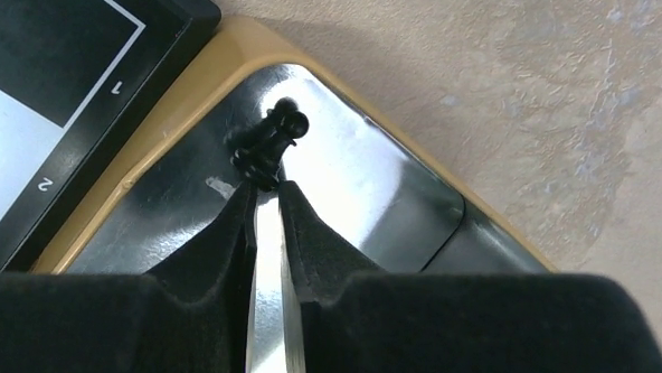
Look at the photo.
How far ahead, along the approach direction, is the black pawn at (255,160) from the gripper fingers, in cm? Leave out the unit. 0.6
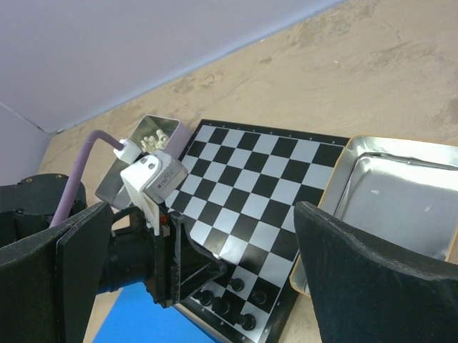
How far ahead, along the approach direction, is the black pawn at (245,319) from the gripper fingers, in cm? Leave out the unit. 0.6
